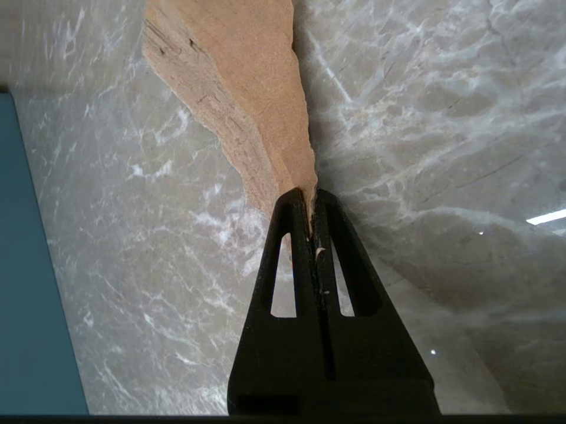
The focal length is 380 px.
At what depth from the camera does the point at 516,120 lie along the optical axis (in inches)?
3.53

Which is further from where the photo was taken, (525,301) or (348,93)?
(348,93)

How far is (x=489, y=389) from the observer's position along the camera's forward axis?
102mm

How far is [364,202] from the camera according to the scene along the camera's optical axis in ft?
0.41

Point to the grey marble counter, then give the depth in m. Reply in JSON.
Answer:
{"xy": [456, 148], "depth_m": 0.101}

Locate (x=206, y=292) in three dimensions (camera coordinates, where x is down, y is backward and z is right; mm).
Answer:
(44, -209, -42)

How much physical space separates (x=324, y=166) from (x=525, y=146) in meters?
0.06

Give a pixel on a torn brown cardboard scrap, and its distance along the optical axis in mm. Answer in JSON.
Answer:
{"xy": [244, 77], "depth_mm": 135}

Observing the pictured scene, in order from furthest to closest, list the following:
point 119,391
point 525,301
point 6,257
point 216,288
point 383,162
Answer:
point 6,257, point 119,391, point 216,288, point 383,162, point 525,301

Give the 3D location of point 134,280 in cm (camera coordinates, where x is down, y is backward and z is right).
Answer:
(5.1, -28.8, -11.3)

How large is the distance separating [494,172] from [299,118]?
61mm

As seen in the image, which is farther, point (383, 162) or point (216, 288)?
point (216, 288)

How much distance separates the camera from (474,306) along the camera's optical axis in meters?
0.10

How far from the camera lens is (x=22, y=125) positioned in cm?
52.4

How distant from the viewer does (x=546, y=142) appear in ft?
0.28

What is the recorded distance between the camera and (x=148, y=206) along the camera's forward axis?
250 millimetres

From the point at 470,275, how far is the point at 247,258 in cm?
9.8

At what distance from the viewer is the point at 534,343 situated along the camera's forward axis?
0.09m

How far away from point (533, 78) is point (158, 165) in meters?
0.19
